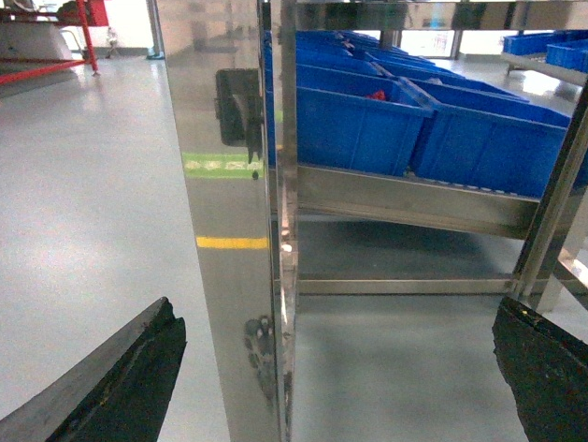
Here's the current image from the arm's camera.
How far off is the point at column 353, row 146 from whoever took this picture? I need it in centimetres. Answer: 83.3 centimeters
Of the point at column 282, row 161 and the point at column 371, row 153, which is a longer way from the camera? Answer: The point at column 371, row 153
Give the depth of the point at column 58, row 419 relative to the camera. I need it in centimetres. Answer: 6.2 centimeters
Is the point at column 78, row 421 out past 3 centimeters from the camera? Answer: Yes
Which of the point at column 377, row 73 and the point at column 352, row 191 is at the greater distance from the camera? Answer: The point at column 377, row 73
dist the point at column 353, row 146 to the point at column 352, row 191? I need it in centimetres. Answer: 9.9 centimeters
